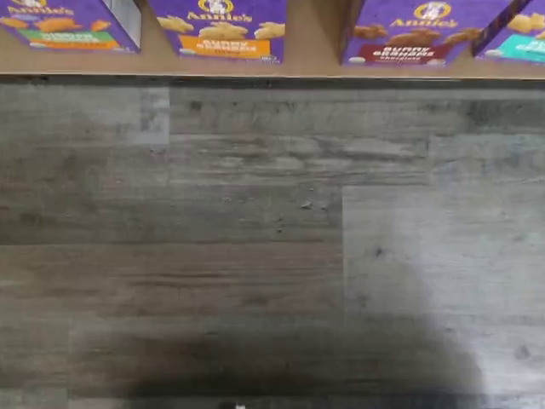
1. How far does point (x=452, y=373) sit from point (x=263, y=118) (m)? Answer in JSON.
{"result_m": 0.45}
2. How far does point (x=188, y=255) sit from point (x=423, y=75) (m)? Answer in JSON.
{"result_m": 0.40}
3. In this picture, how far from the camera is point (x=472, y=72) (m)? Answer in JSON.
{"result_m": 0.68}
